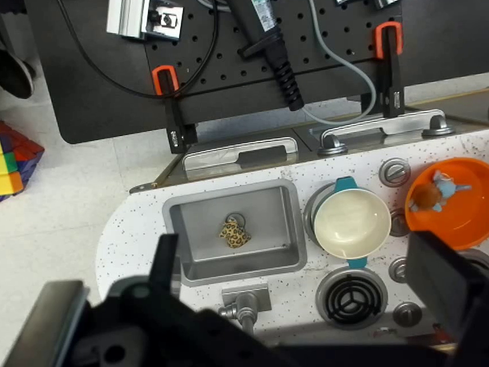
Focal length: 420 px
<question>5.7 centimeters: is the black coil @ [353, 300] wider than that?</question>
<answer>Yes.</answer>
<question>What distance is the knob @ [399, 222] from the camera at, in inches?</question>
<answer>29.4</answer>
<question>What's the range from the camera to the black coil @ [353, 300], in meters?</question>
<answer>0.798</answer>
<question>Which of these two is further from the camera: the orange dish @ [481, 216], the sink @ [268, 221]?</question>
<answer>sink</answer>
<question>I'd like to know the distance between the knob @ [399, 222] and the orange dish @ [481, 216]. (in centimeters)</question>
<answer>12.9</answer>
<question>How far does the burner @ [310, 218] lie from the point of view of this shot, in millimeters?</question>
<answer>769</answer>
